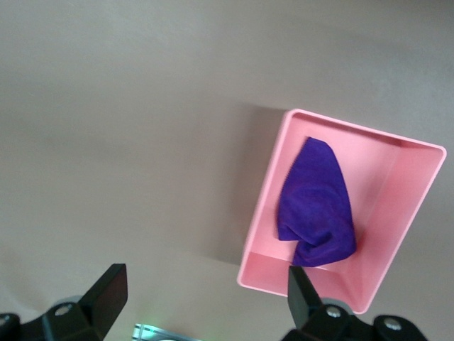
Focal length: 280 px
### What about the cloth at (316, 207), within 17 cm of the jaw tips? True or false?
false

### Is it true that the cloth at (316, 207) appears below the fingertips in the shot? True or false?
false

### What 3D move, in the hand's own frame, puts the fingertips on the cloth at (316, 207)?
right by 17.6 cm / down by 4.6 cm / forward by 34.1 cm

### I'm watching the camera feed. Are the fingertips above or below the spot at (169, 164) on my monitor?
below

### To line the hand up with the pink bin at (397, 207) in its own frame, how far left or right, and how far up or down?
right by 30.5 cm / down by 3.7 cm

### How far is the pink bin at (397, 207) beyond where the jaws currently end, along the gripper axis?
approx. 30.1 cm

